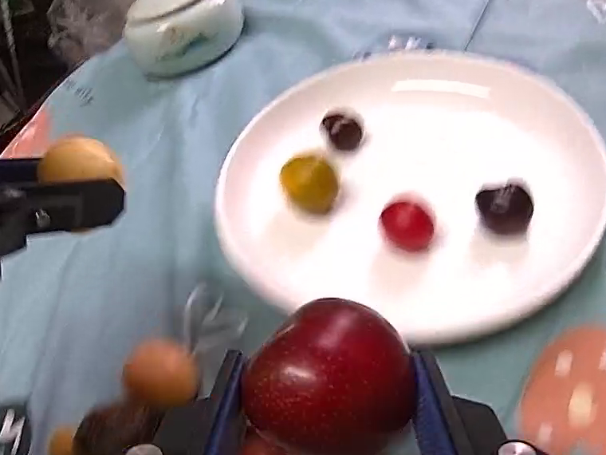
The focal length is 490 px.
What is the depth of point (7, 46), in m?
1.418
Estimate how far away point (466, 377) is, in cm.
23.8
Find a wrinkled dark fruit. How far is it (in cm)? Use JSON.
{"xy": [505, 209], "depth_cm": 26.6}
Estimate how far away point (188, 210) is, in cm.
35.2
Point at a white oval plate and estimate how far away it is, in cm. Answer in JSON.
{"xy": [451, 122], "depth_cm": 35.5}
